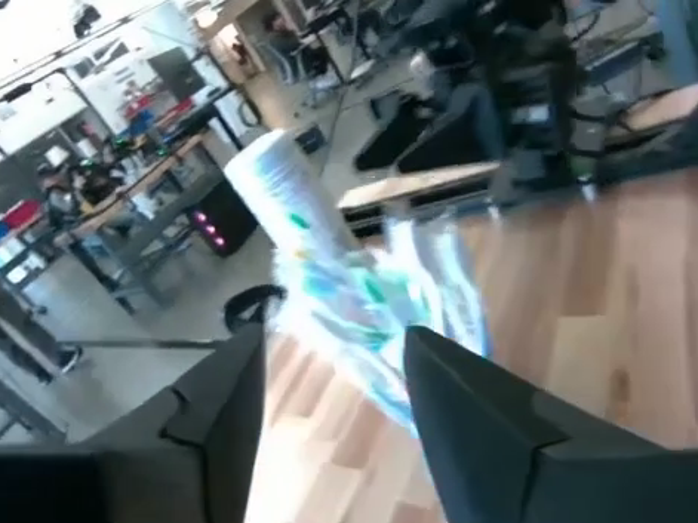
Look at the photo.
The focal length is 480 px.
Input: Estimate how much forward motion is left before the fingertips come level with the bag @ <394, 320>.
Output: Around 18.8 centimetres forward.
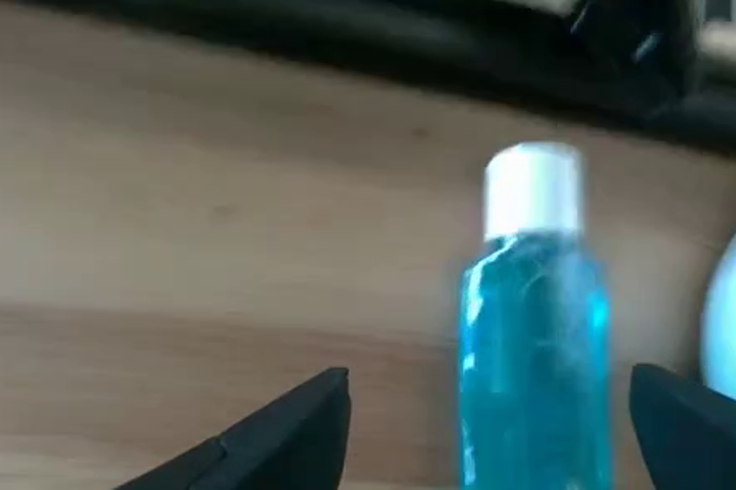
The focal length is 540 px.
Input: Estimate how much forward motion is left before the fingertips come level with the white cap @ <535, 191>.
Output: Around 1.3 centimetres forward.
